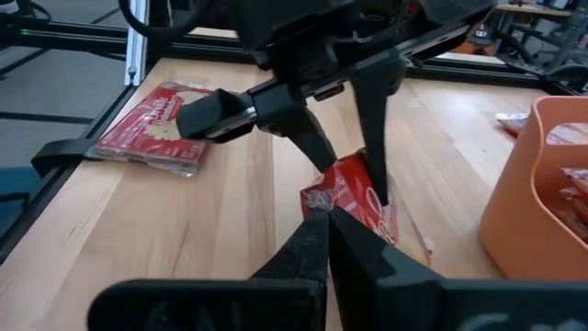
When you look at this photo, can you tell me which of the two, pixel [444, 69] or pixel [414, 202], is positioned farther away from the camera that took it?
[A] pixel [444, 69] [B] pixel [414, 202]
A

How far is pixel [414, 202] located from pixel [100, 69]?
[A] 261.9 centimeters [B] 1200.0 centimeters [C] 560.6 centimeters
A

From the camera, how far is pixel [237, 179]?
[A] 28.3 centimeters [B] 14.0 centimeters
A

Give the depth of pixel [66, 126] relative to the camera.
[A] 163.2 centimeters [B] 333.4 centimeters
A

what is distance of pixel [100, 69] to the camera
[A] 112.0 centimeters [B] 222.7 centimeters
B

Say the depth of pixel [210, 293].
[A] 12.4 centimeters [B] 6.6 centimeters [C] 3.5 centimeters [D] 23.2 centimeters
C

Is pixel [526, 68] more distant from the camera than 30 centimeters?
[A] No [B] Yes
B

